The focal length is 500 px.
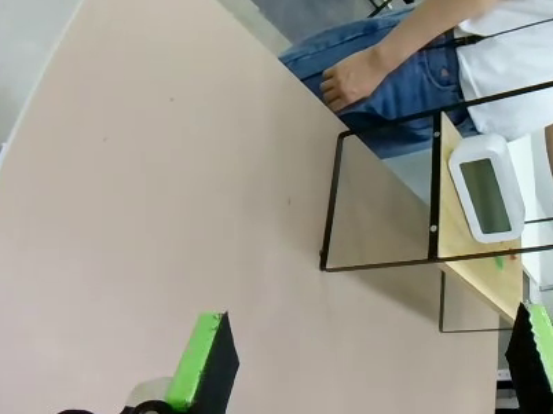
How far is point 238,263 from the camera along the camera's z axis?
522mm

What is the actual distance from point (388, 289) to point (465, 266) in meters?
0.184

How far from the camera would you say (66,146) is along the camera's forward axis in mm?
386

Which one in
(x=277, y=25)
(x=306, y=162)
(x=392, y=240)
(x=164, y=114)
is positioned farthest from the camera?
(x=277, y=25)

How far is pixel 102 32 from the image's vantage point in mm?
423

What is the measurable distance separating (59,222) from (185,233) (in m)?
0.131

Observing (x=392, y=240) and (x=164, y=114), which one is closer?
(x=164, y=114)

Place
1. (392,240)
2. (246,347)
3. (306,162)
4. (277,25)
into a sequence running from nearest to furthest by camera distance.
(246,347) < (306,162) < (392,240) < (277,25)

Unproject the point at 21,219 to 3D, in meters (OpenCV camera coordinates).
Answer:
(-0.195, 0.011, 0.347)

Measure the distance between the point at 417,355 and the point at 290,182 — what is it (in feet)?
1.363

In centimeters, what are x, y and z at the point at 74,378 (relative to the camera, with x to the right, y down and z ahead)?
(-16.1, 13.6, 35.9)

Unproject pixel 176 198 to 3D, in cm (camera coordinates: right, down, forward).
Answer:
(-9.5, -0.7, 46.9)

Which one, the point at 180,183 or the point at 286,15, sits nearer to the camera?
the point at 180,183

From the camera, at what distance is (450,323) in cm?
94.1

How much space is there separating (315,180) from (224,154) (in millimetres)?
165

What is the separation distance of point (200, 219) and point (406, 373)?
48.1 cm

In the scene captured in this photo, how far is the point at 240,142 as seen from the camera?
55.1 centimetres

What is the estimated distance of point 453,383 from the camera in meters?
0.923

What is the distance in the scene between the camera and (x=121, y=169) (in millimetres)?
426

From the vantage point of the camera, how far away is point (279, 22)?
2.199 meters

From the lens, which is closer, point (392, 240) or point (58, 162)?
point (58, 162)

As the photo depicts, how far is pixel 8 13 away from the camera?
1.188 meters

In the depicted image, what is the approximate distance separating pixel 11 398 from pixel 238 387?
0.789 ft
